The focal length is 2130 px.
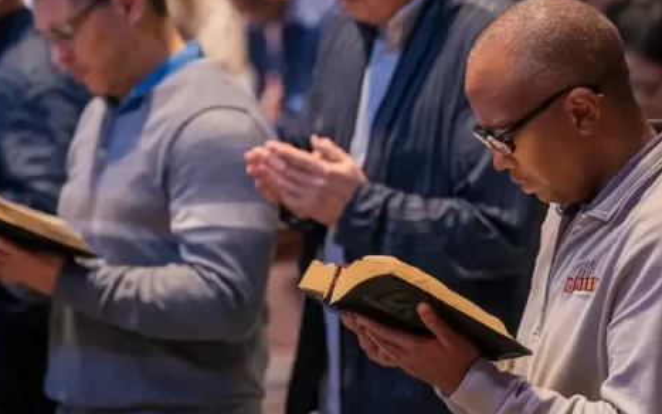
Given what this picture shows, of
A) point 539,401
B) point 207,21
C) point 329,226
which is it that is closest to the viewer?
point 539,401

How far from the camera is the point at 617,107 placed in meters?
3.08

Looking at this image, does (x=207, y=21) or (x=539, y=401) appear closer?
(x=539, y=401)

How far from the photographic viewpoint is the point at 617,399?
2911mm

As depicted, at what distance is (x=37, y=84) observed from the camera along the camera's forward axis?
5.52 m

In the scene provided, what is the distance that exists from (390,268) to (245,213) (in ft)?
4.38

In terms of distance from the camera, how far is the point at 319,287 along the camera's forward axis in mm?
3160

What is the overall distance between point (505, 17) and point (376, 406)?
119 cm

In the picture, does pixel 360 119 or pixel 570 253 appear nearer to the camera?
pixel 570 253

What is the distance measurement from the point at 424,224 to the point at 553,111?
973mm

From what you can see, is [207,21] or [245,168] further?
[207,21]

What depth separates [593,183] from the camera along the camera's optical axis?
3.09 meters

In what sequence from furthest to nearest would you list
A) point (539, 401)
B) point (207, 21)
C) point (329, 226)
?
point (207, 21), point (329, 226), point (539, 401)

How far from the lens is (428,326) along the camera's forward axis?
9.78 ft

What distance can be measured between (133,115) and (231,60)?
4938 mm

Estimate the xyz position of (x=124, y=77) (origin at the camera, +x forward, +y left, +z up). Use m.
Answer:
(4.45, 0.43, 0.27)

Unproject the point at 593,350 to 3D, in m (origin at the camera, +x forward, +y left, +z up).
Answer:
(3.02, -0.37, -0.20)

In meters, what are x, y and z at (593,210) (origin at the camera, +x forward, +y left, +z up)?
(3.03, -0.37, -0.01)

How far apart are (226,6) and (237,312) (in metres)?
5.62

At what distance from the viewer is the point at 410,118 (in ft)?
13.7

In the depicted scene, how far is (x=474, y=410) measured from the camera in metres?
2.94

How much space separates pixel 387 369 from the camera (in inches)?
161

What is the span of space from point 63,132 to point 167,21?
99cm
